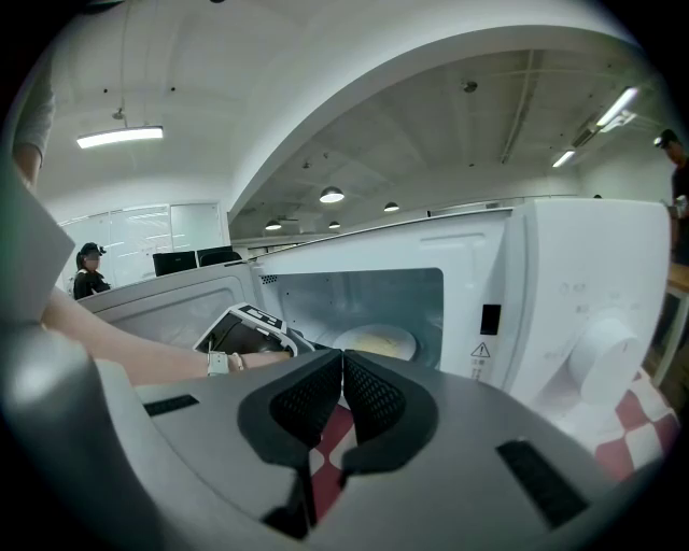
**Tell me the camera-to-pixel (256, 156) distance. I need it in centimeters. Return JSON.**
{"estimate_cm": 164.5}

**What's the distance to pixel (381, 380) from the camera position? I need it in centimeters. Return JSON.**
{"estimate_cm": 7.1}

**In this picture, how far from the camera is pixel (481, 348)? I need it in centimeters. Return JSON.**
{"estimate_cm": 8.7}

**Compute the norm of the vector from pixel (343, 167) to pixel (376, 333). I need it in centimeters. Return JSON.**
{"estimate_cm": 444.6}

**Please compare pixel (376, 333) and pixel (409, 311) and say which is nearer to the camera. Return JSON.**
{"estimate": "pixel (376, 333)"}

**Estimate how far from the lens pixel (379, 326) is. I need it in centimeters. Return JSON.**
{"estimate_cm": 35.0}

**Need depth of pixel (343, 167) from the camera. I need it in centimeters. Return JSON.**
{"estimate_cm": 372.9}

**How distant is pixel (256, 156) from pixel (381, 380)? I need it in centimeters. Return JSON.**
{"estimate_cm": 247.3}

